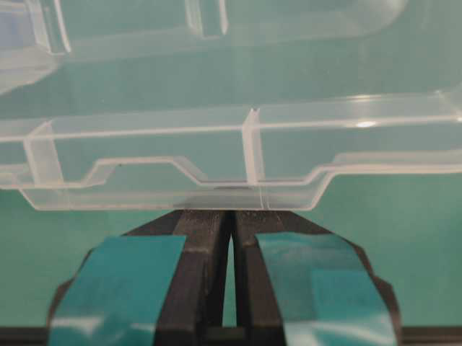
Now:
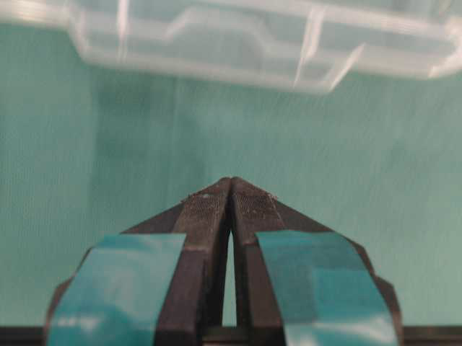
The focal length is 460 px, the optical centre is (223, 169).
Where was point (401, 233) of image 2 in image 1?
[374, 185]
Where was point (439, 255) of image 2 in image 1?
[400, 195]
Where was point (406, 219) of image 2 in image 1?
[376, 177]
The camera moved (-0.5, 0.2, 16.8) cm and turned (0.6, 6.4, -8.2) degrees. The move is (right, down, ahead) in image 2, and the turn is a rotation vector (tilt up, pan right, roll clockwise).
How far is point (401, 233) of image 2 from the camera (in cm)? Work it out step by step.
Same point in image 1: (374, 185)
Lens distortion: small
Corrected for the turn = (374, 185) rotated by (-0.6, -6.4, 8.2) degrees = (315, 206)
Parallax in x = 315 - 401 = -86 px
Pixels from centre = 315 - 223 = 92 px
Depth = (focal length * move right - pixels from centre * move ahead) / parallax = (460 * (-0.5) - 92 * 16.8) / (-86) = (-230 - 1545.6) / (-86) = -1775.6 / (-86) = 20.6 cm
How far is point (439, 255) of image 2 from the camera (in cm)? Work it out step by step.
Same point in image 1: (400, 195)
Lens distortion: small
Corrected for the turn = (400, 195) rotated by (-0.6, -6.4, 8.2) degrees = (338, 219)
Parallax in x = 338 - 439 = -101 px
Pixels from centre = 338 - 223 = 115 px
Depth = (focal length * move right - pixels from centre * move ahead) / parallax = (460 * (-0.5) - 115 * 16.8) / (-101) = (-230 - 1932) / (-101) = -2162 / (-101) = 21.4 cm
